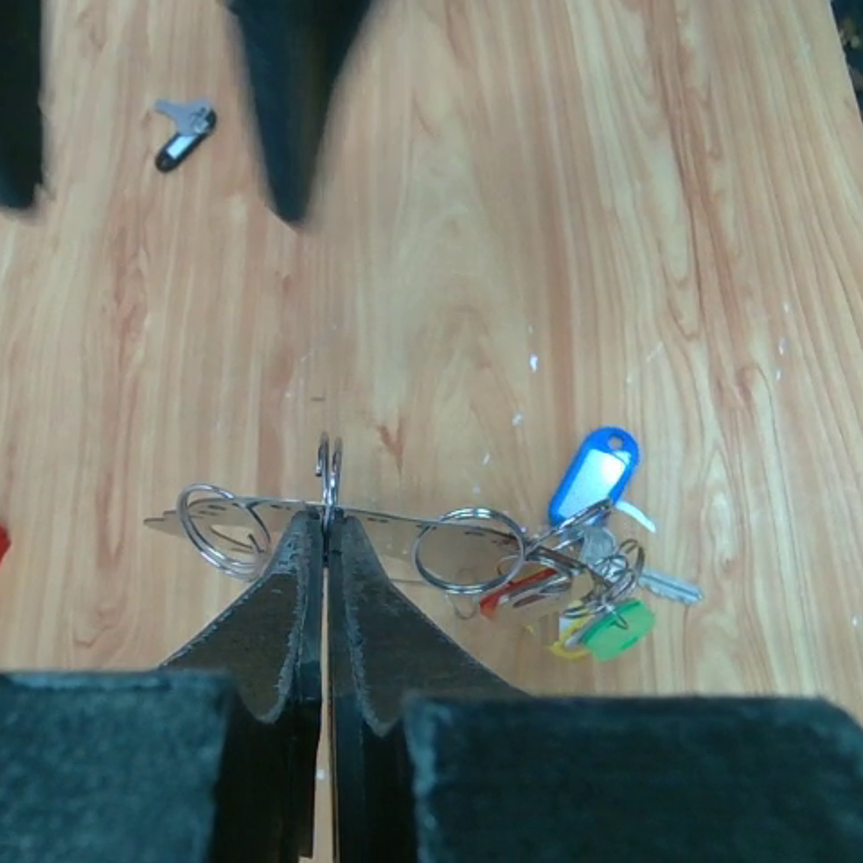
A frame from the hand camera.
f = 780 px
Question: In a 180-degree rotated copy of this photo, is the gripper to the left of the green tag at <615, 633>? Answer in JSON.
Answer: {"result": "no"}

Question: Scanning upward from the bottom edge of the image, which of the green tag at <615, 633> or the blue tag at <604, 462> do you hit last? Answer in JSON.
Answer: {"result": "the blue tag"}

